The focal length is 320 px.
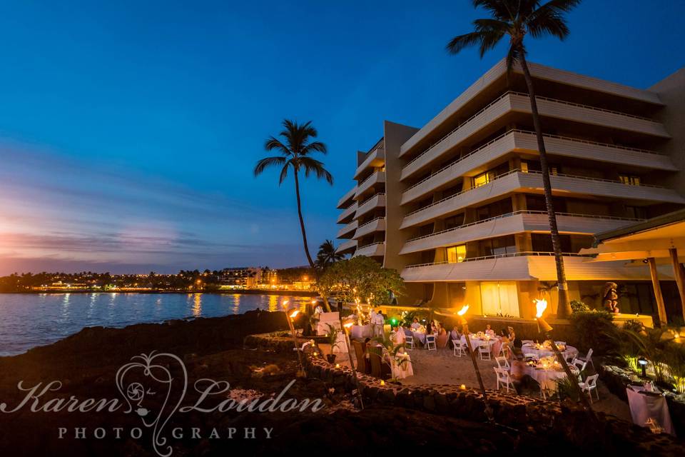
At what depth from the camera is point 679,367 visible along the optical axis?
672 centimetres

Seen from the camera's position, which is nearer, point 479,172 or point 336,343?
point 336,343

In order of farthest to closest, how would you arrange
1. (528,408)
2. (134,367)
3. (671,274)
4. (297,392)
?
1. (671,274)
2. (134,367)
3. (297,392)
4. (528,408)

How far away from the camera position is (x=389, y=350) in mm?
10492

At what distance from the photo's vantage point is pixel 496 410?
661 cm

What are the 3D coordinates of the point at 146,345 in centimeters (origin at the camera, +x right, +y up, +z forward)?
(-1380, -827, 2231)

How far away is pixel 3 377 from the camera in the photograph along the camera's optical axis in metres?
14.1

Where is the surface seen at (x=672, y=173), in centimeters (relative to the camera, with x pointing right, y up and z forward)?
(2586, 433, 2483)

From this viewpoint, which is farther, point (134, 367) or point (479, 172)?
point (479, 172)

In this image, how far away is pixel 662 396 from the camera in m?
5.84

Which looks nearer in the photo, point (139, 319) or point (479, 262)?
point (479, 262)

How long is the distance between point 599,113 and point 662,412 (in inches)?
979

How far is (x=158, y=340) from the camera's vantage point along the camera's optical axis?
23375mm

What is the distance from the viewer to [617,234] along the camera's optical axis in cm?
929

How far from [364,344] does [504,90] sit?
73.4 ft

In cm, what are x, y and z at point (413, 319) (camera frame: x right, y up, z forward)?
(434, -556, 1936)

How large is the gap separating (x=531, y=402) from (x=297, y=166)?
2451 cm

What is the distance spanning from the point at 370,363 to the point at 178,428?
567cm

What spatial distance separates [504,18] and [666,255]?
582 inches

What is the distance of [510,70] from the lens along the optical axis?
18703mm

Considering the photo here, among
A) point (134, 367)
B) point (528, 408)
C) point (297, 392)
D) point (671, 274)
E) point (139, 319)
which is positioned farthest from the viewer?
point (139, 319)

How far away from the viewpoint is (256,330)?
2861cm

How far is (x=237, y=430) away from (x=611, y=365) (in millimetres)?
10300
